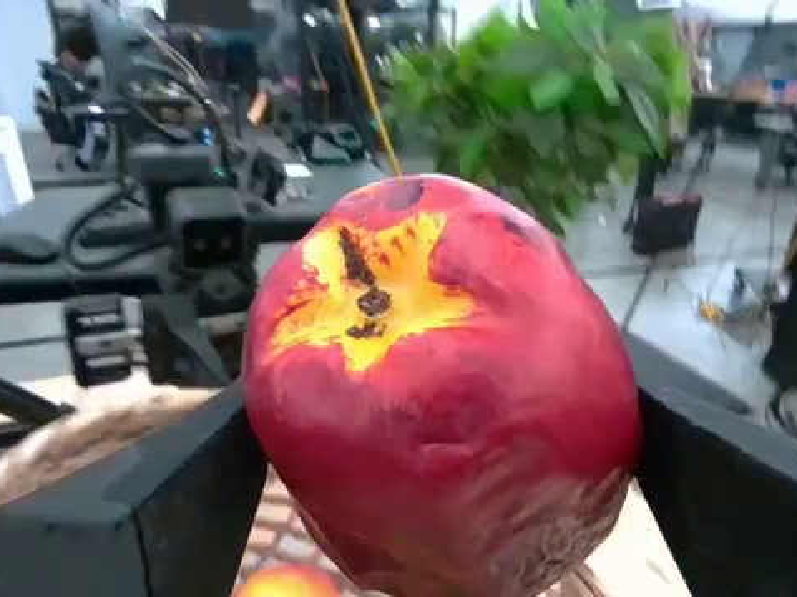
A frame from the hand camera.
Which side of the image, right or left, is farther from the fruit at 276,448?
right
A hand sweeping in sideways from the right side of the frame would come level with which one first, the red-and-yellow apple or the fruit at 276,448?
the red-and-yellow apple
